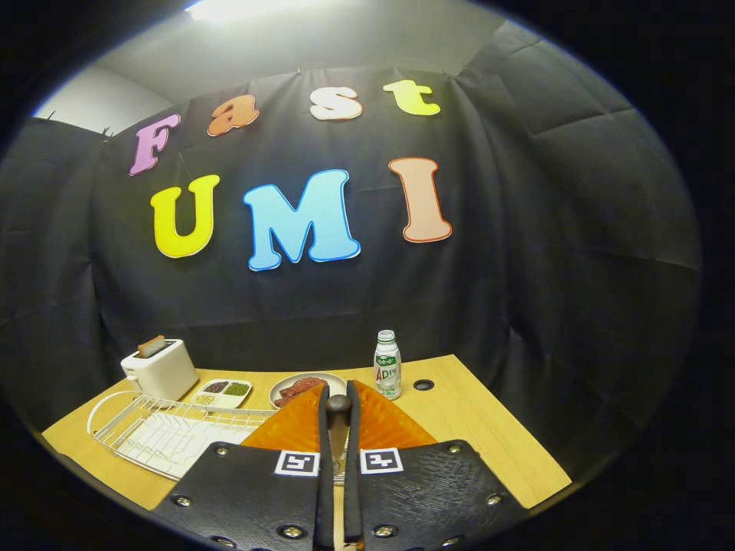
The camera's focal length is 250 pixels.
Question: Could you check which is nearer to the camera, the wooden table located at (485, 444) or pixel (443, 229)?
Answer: the wooden table located at (485, 444)

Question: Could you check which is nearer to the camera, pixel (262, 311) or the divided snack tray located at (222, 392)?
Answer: the divided snack tray located at (222, 392)

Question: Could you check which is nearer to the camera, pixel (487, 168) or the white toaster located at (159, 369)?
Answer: the white toaster located at (159, 369)

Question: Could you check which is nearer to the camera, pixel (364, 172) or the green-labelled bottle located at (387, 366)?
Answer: the green-labelled bottle located at (387, 366)

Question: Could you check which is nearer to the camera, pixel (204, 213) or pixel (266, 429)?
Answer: pixel (266, 429)

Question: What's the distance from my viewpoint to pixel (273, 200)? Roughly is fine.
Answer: 67cm

